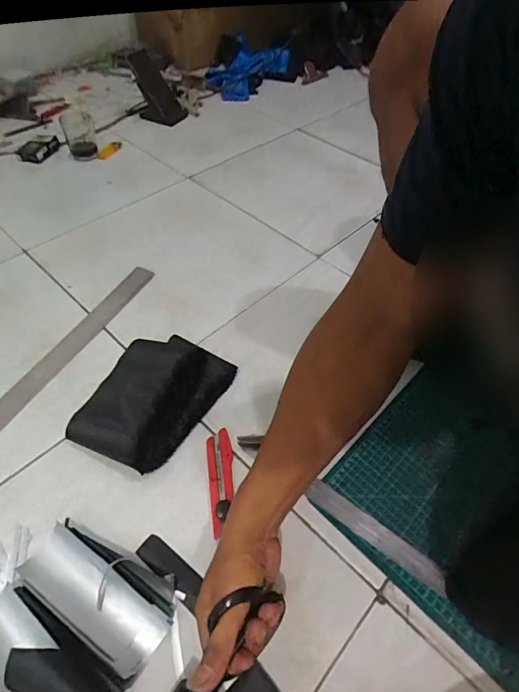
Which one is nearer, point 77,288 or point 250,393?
point 250,393

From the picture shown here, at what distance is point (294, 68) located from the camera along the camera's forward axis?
143.2cm

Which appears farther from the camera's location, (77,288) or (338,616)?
(77,288)

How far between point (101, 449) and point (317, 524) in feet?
0.918

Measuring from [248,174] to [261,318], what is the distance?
474 mm

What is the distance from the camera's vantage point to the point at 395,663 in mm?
396

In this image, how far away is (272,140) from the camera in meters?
1.092

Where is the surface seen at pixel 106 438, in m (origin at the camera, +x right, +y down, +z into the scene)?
(-0.192, 0.115, 0.496)

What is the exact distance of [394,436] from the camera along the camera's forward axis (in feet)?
1.781

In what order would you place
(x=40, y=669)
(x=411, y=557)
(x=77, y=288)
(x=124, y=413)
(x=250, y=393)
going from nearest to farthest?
(x=40, y=669) → (x=411, y=557) → (x=124, y=413) → (x=250, y=393) → (x=77, y=288)

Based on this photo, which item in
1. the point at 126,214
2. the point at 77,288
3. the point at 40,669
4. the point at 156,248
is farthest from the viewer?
the point at 126,214

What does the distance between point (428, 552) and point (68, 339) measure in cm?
56.7

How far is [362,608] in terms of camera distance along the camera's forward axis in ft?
1.384

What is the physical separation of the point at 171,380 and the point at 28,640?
0.291m

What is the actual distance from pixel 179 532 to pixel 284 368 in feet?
0.893

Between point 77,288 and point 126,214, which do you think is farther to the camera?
point 126,214

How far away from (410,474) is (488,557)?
11.6cm

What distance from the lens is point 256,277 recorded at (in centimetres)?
73.9

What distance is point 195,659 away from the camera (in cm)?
38.7

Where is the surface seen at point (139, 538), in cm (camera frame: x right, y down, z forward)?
(-13.7, 22.0, 45.5)

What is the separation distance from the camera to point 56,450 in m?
0.504

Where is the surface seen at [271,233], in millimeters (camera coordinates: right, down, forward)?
(25, -231, 813)

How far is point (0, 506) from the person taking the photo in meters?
0.462
